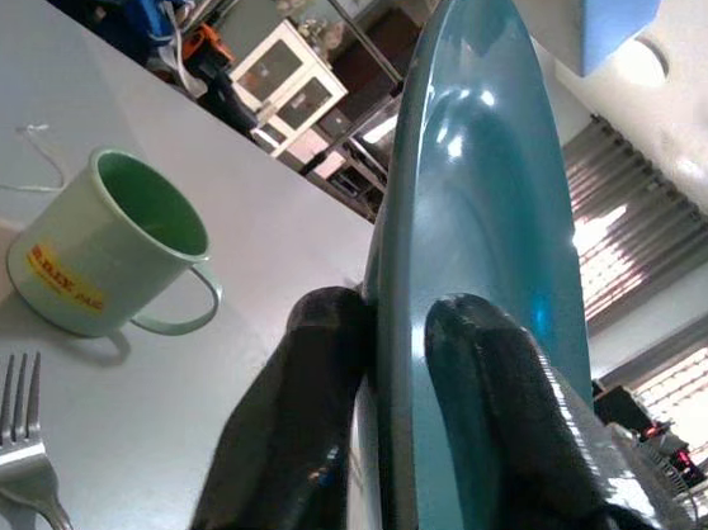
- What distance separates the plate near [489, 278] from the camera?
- I'd say 19.6 cm.
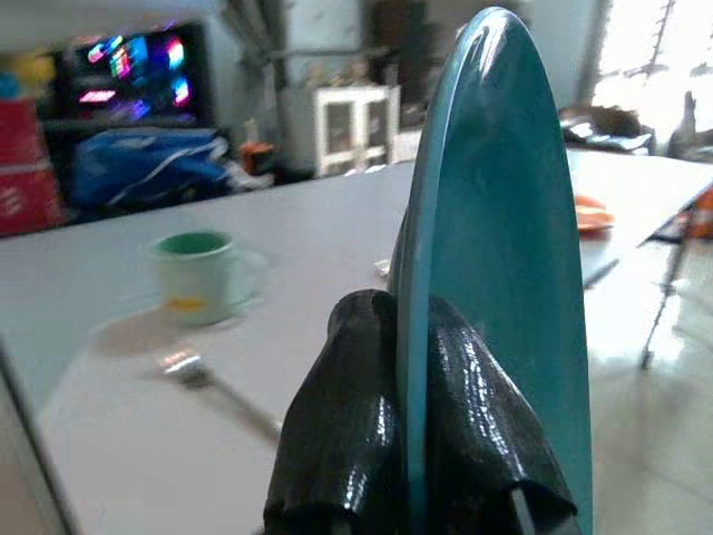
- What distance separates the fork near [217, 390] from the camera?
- I'd say 38.3 cm.
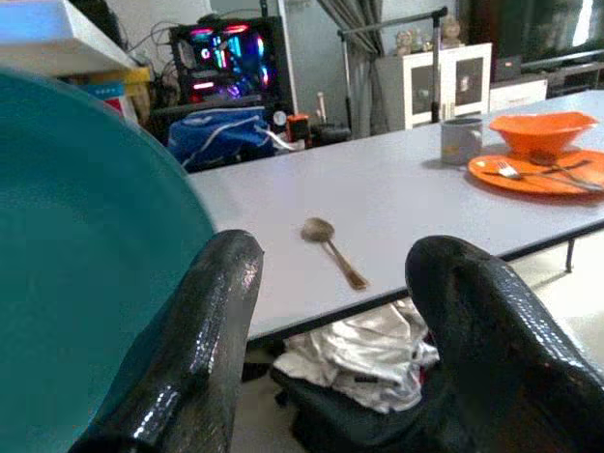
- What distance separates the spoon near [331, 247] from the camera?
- I'd say 49.7 cm.
